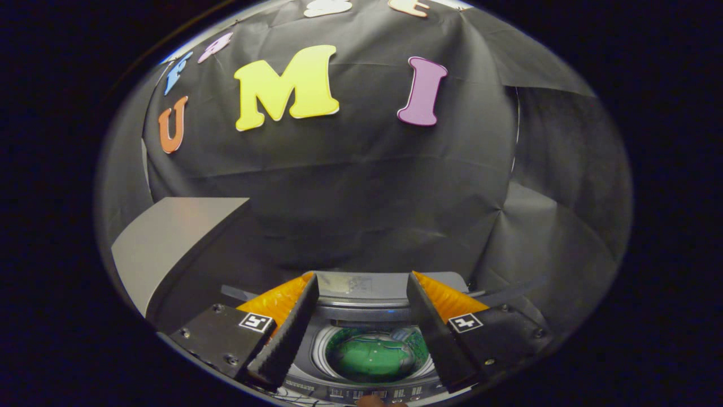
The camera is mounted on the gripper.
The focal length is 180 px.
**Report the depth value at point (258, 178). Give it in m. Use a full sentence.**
The distance from the camera to point (258, 178) is 0.57 m.

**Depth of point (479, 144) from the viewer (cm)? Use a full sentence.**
The camera is separated from point (479, 144) by 48 cm.

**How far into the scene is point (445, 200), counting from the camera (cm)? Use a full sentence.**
Point (445, 200) appears at a camera distance of 61 cm.

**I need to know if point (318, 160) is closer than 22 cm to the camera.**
no

